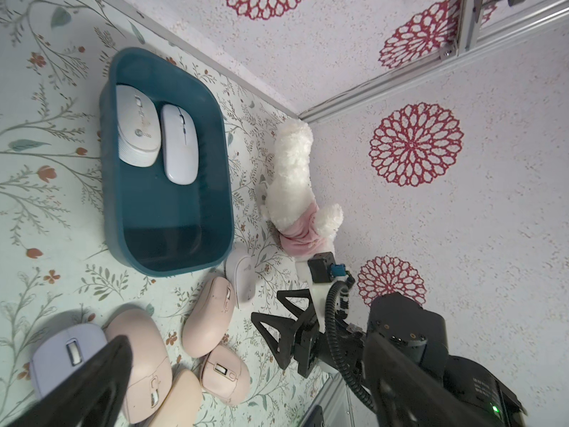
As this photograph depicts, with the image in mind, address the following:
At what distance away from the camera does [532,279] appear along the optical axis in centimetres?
58.1

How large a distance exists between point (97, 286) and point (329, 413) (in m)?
0.626

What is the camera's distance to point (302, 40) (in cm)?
50.0

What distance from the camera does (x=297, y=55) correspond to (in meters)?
0.538

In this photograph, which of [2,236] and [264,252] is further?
[264,252]

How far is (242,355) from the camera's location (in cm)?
40.4

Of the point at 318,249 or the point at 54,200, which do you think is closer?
the point at 54,200

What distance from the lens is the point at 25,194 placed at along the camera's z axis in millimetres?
190

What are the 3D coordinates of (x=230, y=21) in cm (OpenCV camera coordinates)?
(-9.8, -32.0, 41.1)

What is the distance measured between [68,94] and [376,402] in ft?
1.154

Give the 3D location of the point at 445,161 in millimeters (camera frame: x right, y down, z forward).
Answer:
(393, -121, 656)

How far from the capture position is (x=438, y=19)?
54.3cm

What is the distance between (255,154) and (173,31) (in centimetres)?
25.1

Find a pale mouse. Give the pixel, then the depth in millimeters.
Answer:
[240, 277], 398 millimeters

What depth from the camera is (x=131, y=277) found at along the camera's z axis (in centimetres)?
26.2

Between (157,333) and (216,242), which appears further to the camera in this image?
(216,242)

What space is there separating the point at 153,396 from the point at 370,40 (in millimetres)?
703

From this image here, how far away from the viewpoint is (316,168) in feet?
2.714
